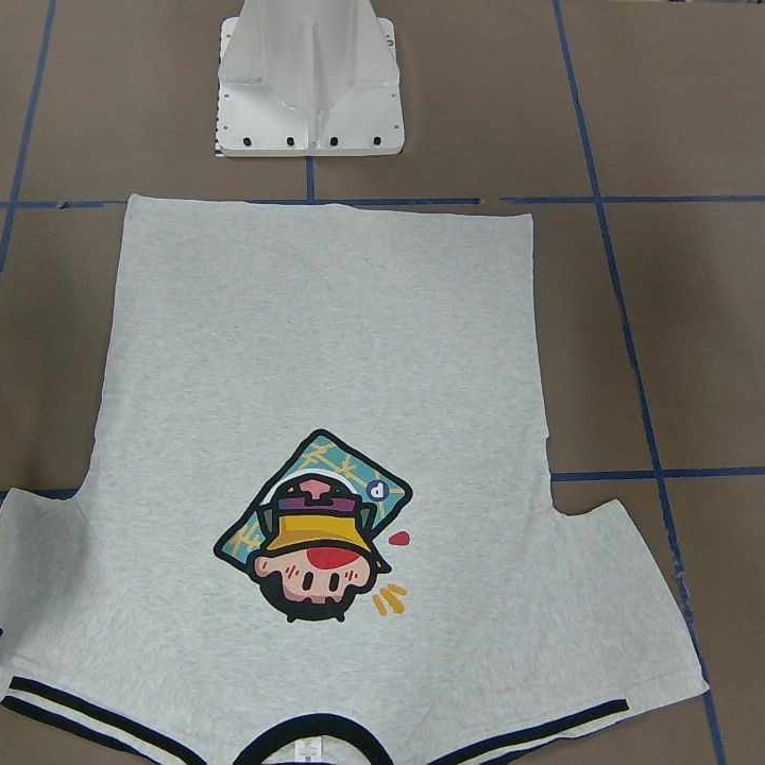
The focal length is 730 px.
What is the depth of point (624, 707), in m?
0.741
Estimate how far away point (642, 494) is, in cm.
84.8
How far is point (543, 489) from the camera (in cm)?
83.8
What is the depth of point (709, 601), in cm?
79.9
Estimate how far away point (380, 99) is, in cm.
106.8
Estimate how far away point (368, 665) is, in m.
0.752
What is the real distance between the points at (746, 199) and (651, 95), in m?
0.223
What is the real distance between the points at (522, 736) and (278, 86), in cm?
87.1
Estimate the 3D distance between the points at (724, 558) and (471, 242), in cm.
49.1
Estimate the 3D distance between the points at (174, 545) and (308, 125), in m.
0.588
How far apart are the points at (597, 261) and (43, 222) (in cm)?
73.6
